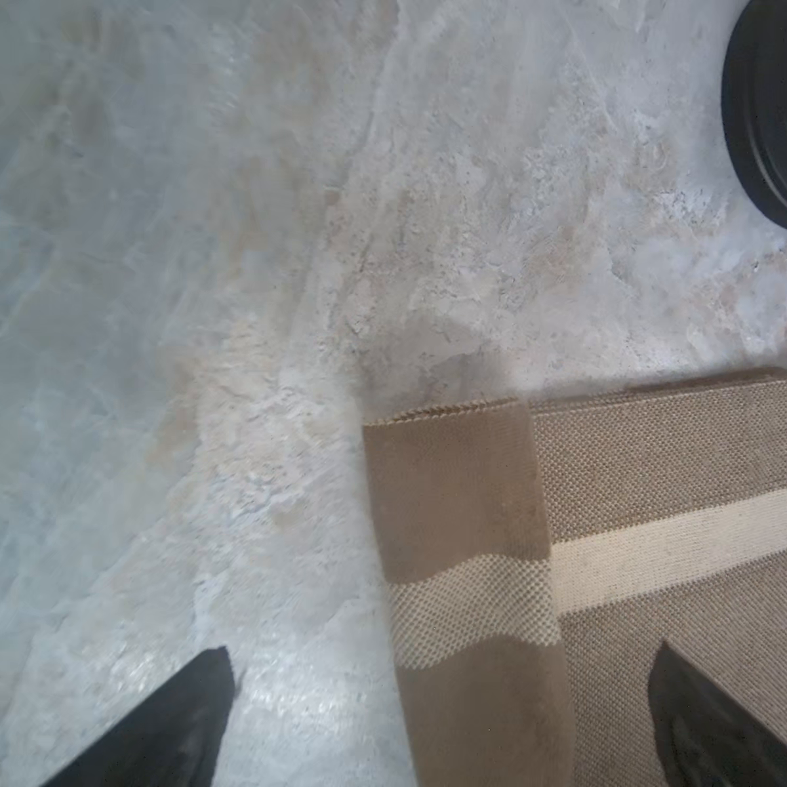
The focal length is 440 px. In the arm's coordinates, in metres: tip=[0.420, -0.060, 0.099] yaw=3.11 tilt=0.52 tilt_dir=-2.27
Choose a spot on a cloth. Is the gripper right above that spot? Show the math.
Cloth: at (737, 520)
Where the gripper would land: (386, 548)
Offset right in the picture ≈ 0.190 m
Offset up in the picture ≈ -0.015 m (measured in the arm's xy plane; from this camera angle, the point appears above the landing spot)
Picture right, in the arm's axes = (cos(yaw), sin(yaw)) = (cos(3.11), sin(3.11)) = (-1.000, 0.032)
Picture up, in the arm's axes = (-sin(yaw), cos(yaw)) = (-0.032, -1.000)
Move = offset right × picture right + offset up × picture up = 0.190 × (-1.000, 0.032) + (-0.015) × (-0.032, -1.000) = (-0.190, 0.021) m
Goal = tip + move = (0.420, -0.060) + (-0.190, 0.021) = (0.230, -0.039) m
Length of the move = √((-0.190)² + 0.021²) = 0.191 m
Lined up (within 0.02 m)? 0.191 ≥ 0.02, so no
